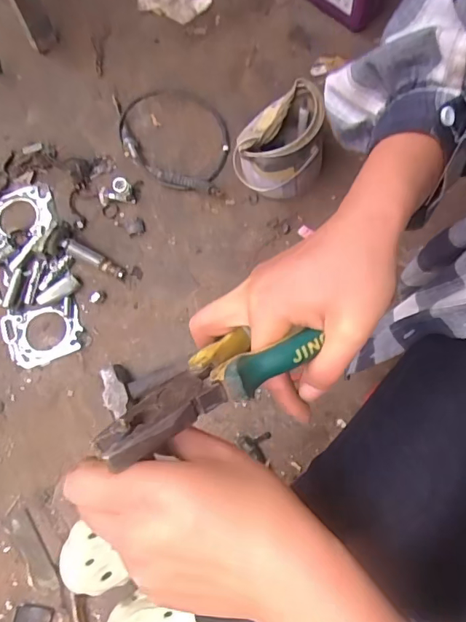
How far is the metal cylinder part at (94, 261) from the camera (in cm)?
78.1
